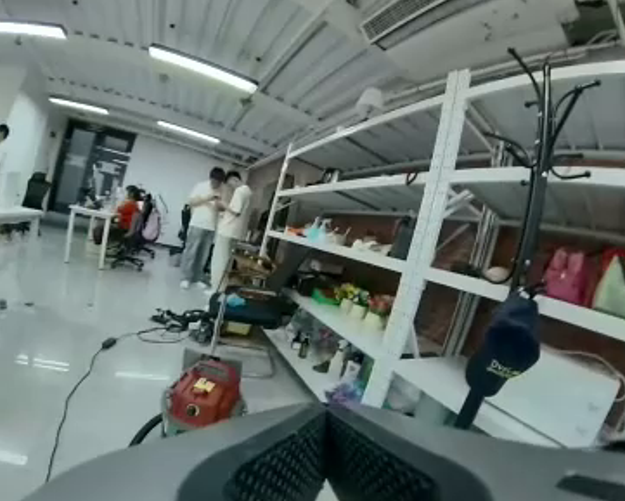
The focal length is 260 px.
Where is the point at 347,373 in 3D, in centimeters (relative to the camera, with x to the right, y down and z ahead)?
(22.7, 81.6, 161.3)

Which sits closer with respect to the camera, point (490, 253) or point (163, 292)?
point (490, 253)

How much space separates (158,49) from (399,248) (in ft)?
9.837

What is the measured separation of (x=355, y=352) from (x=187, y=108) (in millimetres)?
5237

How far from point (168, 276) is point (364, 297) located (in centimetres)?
334.8

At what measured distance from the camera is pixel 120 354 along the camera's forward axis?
4.804 ft

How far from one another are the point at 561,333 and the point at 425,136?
141.7 cm

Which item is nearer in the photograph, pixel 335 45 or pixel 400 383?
pixel 400 383

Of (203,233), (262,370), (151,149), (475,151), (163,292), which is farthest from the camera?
(151,149)

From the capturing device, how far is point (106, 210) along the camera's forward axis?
3128mm

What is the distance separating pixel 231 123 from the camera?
493.2cm

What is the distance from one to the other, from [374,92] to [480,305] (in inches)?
65.71

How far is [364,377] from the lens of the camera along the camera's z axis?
5.064 ft

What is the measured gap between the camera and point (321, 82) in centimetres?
296.1

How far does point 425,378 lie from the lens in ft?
3.092

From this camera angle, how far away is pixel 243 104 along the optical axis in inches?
122.62

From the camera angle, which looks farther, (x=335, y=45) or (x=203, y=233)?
(x=203, y=233)

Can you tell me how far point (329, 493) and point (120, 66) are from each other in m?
5.492

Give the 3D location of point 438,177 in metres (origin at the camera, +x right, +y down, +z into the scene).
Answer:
(0.557, -0.331, 1.078)

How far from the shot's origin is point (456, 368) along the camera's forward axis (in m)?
1.119

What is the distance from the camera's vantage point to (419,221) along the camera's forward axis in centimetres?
112.0

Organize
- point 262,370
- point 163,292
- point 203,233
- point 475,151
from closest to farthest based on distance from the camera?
point 475,151
point 262,370
point 163,292
point 203,233

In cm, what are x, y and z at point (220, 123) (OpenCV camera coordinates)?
(-191.5, -265.5, 510.6)
